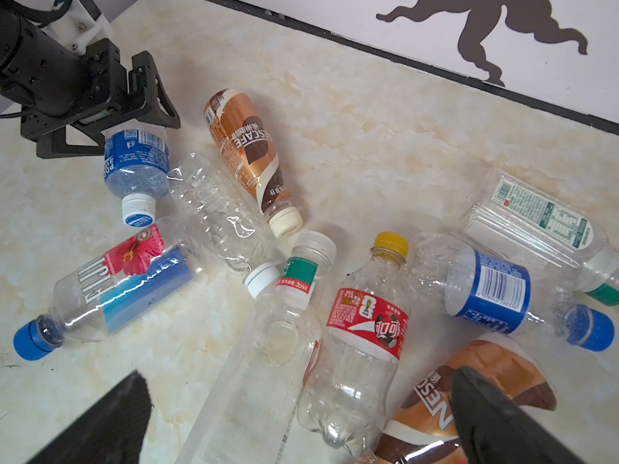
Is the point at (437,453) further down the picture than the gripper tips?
yes
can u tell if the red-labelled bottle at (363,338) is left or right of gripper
right
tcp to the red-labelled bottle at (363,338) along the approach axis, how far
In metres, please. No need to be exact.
0.10
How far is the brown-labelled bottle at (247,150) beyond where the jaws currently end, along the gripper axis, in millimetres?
250
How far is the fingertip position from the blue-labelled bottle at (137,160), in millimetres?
267
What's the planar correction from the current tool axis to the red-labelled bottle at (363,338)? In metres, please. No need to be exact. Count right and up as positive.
(0.05, -0.09)
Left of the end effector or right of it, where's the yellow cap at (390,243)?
right
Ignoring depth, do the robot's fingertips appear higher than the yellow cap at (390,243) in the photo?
no
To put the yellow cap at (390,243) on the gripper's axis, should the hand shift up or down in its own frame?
down
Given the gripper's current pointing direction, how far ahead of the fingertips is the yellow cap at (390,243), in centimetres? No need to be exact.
17
